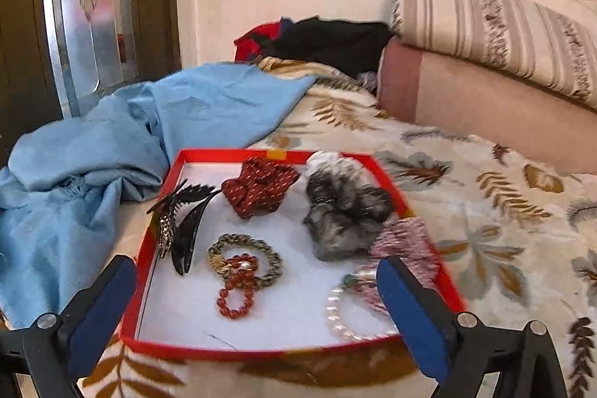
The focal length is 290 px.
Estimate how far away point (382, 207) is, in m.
0.255
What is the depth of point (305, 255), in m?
0.264
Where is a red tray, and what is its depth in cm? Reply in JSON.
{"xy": [149, 245], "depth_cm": 24.8}
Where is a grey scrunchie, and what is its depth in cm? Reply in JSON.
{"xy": [342, 217], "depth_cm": 25.7}
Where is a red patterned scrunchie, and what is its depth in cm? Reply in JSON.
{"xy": [259, 186], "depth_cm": 29.4}
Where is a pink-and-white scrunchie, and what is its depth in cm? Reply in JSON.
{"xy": [401, 238], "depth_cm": 22.9}
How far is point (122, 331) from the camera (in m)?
0.174
